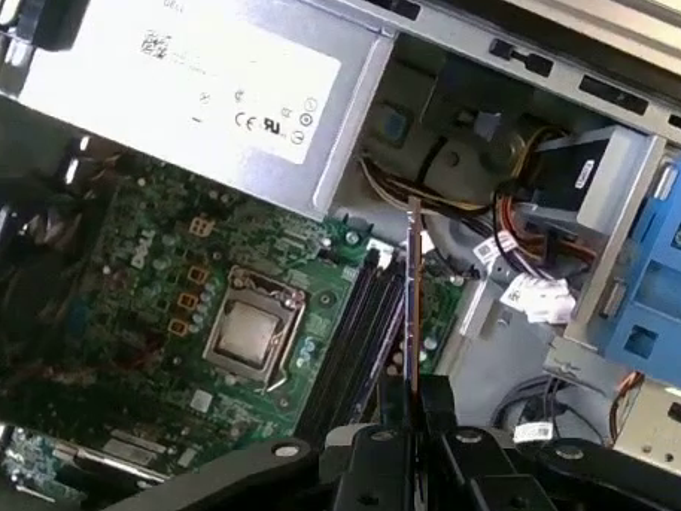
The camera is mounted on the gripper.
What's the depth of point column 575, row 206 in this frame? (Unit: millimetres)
About 233 millimetres from the camera.
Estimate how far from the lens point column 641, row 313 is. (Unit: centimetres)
Roughly 22.0 centimetres from the viewpoint.
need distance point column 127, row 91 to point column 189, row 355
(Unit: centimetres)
Estimated: 20.8 centimetres.
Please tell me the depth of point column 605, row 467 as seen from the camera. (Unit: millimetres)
Estimated at 105 millimetres.
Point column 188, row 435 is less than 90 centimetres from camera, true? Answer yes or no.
Yes.
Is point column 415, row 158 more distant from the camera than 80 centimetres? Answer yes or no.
No.
